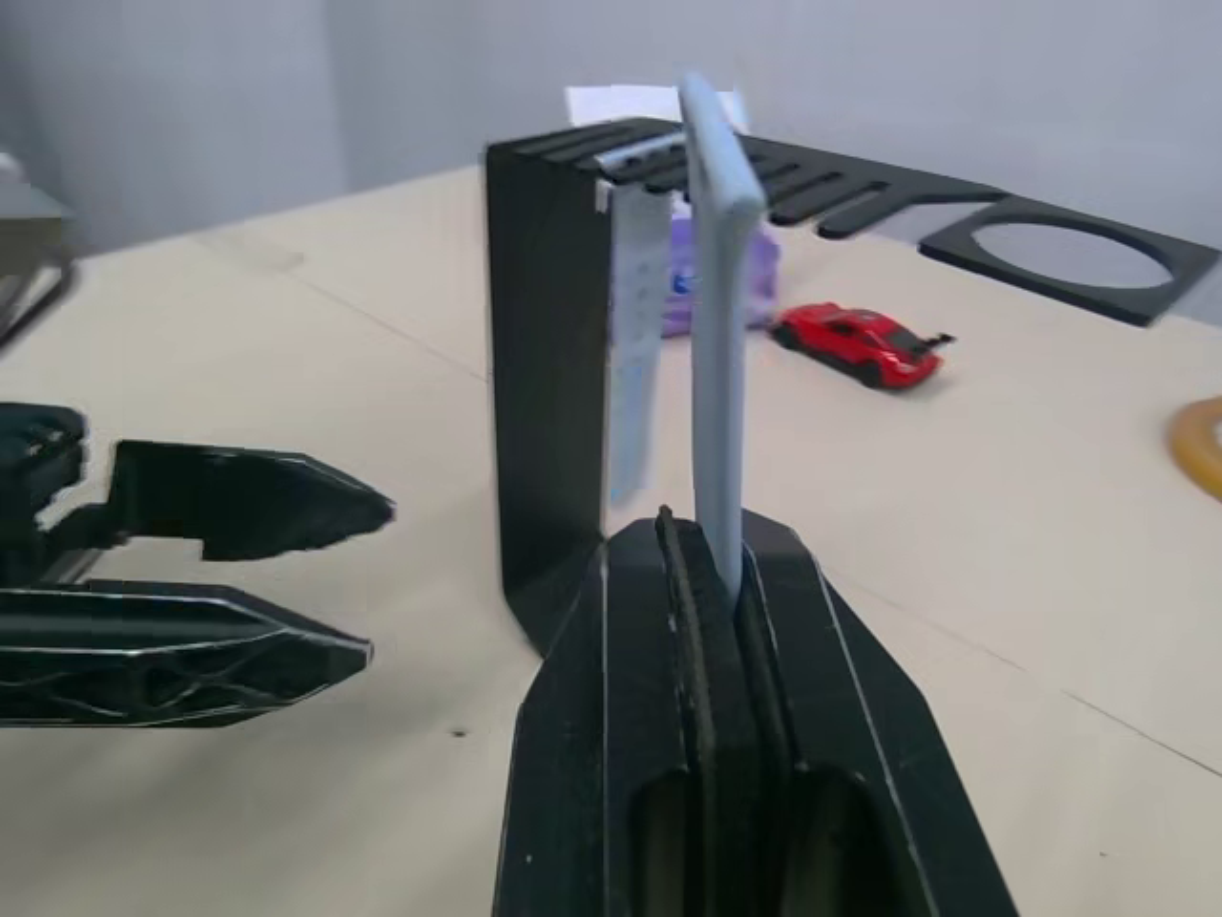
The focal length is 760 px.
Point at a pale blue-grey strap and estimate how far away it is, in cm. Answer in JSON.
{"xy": [736, 205], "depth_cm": 5.7}
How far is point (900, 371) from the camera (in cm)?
41.2
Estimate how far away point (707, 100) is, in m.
0.07
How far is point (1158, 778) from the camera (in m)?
0.23
